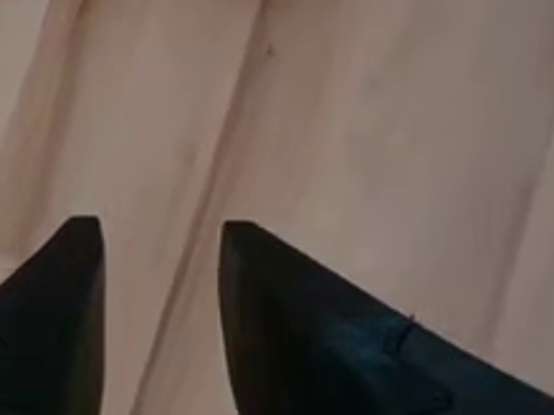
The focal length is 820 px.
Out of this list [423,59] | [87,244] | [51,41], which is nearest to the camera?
[87,244]

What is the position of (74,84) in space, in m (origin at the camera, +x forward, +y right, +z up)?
(0.361, -0.092, 0.055)

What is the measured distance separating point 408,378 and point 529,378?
336mm

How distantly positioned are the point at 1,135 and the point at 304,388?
306 mm

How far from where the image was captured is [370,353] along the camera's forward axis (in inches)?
2.96

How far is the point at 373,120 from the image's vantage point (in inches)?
14.97

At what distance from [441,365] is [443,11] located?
33.3 cm

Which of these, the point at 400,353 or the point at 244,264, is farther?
the point at 244,264

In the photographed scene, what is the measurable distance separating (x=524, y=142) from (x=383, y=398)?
0.339m

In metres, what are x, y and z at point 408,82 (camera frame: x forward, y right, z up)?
(0.383, 0.057, 0.057)

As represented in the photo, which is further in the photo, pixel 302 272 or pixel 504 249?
pixel 504 249

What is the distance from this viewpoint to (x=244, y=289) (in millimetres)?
97

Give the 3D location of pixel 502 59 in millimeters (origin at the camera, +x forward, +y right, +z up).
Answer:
(389, 98, 67)

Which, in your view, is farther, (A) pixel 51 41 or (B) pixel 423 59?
(B) pixel 423 59

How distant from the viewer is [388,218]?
1.249ft

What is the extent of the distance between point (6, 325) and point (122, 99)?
0.303 metres

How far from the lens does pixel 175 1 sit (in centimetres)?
36.8

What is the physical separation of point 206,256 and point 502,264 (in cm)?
12.8

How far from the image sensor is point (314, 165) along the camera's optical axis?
37.6 centimetres

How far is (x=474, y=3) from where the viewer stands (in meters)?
0.387

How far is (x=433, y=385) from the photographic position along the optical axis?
70 mm

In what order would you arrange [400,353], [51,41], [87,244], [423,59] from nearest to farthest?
1. [400,353]
2. [87,244]
3. [51,41]
4. [423,59]

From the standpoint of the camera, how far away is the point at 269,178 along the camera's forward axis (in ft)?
1.224
